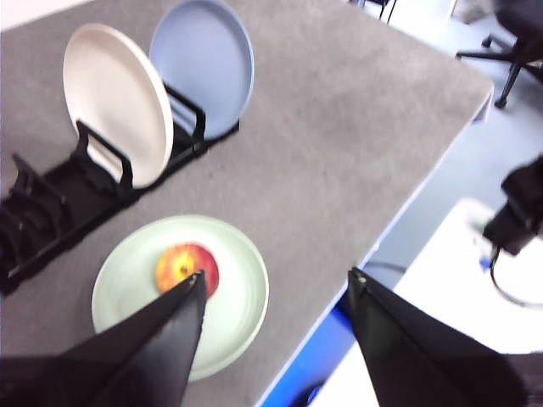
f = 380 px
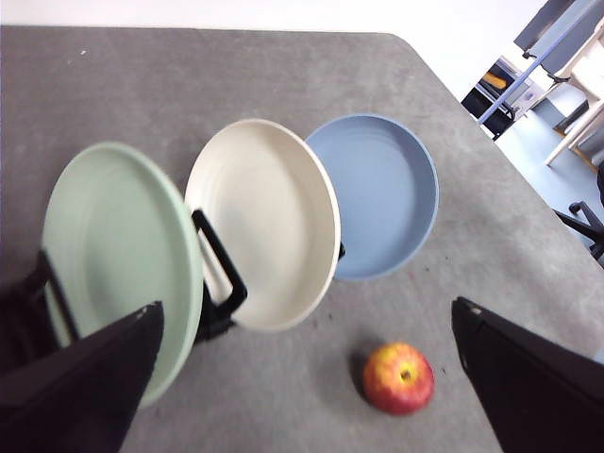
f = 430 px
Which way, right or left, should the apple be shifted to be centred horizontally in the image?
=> left
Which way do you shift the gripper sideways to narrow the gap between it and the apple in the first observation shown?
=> left
